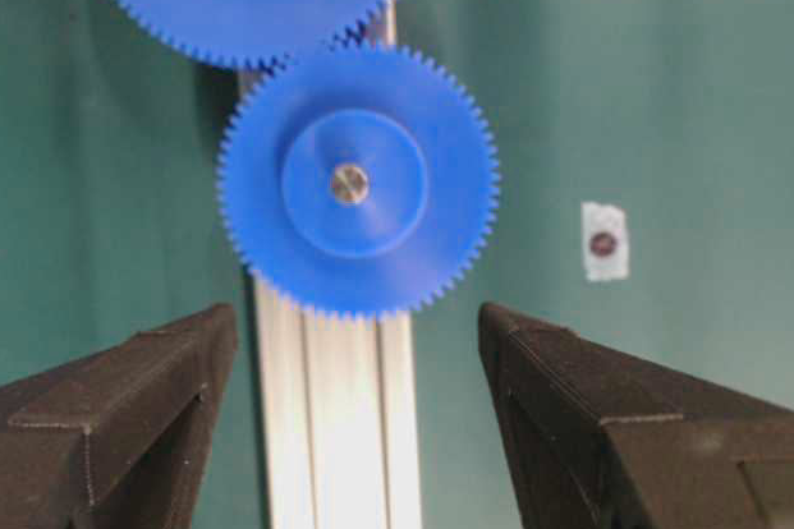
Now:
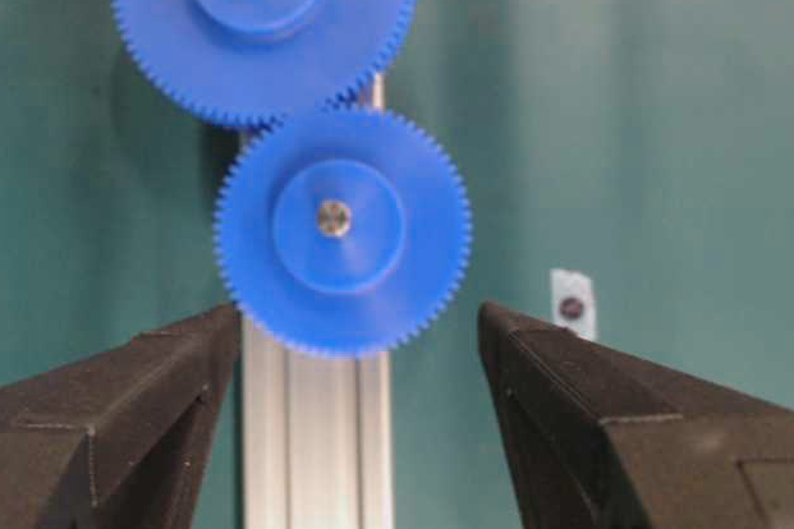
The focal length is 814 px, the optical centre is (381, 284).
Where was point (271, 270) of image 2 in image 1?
[283, 232]
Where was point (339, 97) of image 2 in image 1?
[347, 32]
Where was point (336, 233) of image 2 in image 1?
[354, 201]
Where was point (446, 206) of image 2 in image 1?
[471, 156]
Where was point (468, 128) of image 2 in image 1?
[490, 48]
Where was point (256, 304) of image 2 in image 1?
[268, 267]
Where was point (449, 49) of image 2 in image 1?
out of view
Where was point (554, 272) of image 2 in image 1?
[585, 205]
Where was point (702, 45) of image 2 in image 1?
out of view
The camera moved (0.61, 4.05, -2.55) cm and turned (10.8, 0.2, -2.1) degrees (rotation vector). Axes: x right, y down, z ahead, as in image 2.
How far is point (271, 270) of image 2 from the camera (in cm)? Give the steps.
Match in image 1: (283, 232)
Lens distortion: small
Corrected for the turn = (283, 232) rotated by (-10.8, -0.2, 2.1) degrees = (279, 382)
Shift in y = 382 - 270 = 112 px
Pixels from centre = 382 - 284 = 98 px
Depth = (focal length × move down - pixels from centre × move ahead) / shift = (814 × 4.05 - 98 × (-2.55)) / 112 = (3296.7 - (-249.9)) / 112 = 3546.6 / 112 = 31.7 cm
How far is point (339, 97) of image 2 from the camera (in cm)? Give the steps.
Match in image 1: (347, 32)
Lens distortion: small
Corrected for the turn = (347, 32) rotated by (-10.8, -0.2, 2.1) degrees = (352, 192)
Shift in y = 192 - 97 = 95 px
Pixels from centre = 192 - 284 = -92 px
Depth = (focal length × move down - pixels from centre × move ahead) / shift = (814 × 4.05 - (-92) × (-2.55)) / 95 = (3296.7 - 234.6) / 95 = 3062.1 / 95 = 32.2 cm
